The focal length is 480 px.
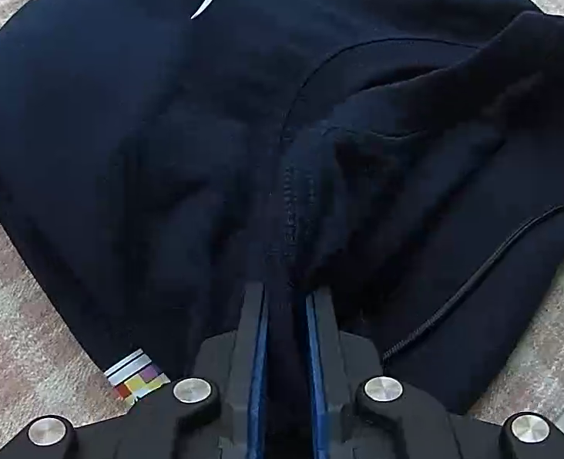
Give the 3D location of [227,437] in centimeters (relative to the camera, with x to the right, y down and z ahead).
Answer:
(-0.9, 3.4, 7.2)

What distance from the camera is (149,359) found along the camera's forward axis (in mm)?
134

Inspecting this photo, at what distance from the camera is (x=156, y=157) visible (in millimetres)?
145

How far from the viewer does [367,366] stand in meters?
0.088

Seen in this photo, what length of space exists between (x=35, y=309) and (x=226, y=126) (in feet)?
0.302

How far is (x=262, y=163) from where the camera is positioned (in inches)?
6.00

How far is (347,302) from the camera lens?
13.9 centimetres

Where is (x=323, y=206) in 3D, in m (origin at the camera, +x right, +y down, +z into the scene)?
(0.011, -0.006, 0.128)

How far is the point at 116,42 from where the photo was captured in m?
0.159

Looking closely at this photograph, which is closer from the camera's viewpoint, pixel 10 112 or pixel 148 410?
pixel 148 410

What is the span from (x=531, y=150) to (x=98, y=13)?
0.613 feet

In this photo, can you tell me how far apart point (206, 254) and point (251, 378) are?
5.9cm

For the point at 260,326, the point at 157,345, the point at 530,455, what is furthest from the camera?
the point at 157,345

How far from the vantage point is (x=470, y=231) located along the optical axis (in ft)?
0.519

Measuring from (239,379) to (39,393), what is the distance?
94 millimetres

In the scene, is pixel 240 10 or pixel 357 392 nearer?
pixel 357 392

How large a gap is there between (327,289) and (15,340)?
0.107 metres

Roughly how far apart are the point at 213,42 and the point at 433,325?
0.130 m

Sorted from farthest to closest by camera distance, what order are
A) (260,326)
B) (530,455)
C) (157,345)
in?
(157,345)
(260,326)
(530,455)

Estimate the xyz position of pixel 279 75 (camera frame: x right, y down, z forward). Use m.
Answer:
(-0.001, -0.056, 0.167)

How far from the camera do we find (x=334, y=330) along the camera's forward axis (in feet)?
0.328

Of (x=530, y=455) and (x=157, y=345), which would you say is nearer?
(x=530, y=455)

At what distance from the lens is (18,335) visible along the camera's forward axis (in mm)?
141
